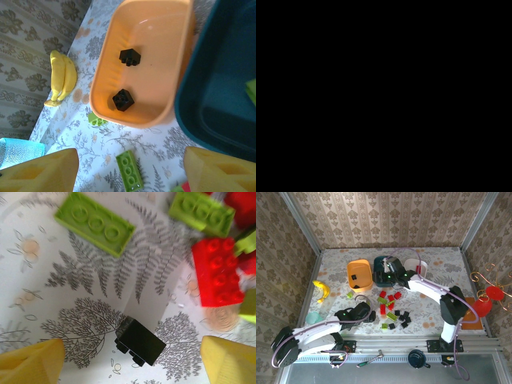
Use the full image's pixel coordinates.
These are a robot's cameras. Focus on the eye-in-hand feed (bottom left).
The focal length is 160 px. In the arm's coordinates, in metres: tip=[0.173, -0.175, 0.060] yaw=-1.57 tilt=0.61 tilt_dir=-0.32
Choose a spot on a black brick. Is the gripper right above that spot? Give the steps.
Black brick: at (140, 341)
Spot straight below the gripper: (126, 339)
Gap right in the image ≈ 0.010 m
Gap up in the image ≈ -0.001 m
Image right, in the arm's axes = (cos(yaw), sin(yaw)) = (cos(-1.57), sin(-1.57)) = (0.001, -1.000)
Image up, in the arm's axes = (-sin(yaw), cos(yaw)) = (1.000, 0.001)
Move = gap right · image right + gap up · image up = 0.010 · (0.001, -1.000) + (-0.001) · (1.000, 0.001) = (-0.001, -0.010) m
New position = tip + move = (0.173, -0.175) + (-0.001, -0.010) = (0.172, -0.185) m
Distance to move = √((-0.001)² + (-0.010)²) = 0.010 m
Lined up (within 0.02 m)? 0.010 < 0.02, so yes
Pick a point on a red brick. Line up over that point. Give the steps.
Red brick: at (218, 272)
Spot straight below the gripper: (126, 339)
Gap right in the image ≈ 0.086 m
Gap up in the image ≈ 0.053 m
Image right, in the arm's axes = (cos(yaw), sin(yaw)) = (cos(-1.57), sin(-1.57)) = (0.001, -1.000)
Image up, in the arm's axes = (-sin(yaw), cos(yaw)) = (1.000, 0.001)
Move = gap right · image right + gap up · image up = 0.086 · (0.001, -1.000) + 0.053 · (1.000, 0.001) = (0.053, -0.086) m
New position = tip + move = (0.173, -0.175) + (0.053, -0.086) = (0.226, -0.261) m
Distance to move = √(0.053² + (-0.086)²) = 0.101 m
Lined up already (within 0.02 m)? 0.101 ≥ 0.02, so no
